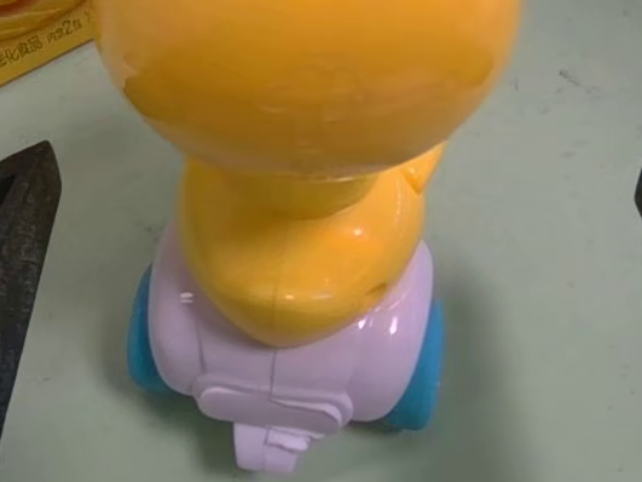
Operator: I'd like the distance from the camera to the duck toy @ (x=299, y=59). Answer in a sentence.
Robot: The camera sees the duck toy @ (x=299, y=59) at a depth of 7.0 centimetres.
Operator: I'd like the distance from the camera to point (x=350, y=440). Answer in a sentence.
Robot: The camera sees point (x=350, y=440) at a depth of 15.5 centimetres.
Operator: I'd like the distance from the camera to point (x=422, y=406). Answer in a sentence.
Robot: The camera sees point (x=422, y=406) at a depth of 13.9 centimetres.
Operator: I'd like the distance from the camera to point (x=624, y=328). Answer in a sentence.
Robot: The camera sees point (x=624, y=328) at a depth of 16.9 centimetres.
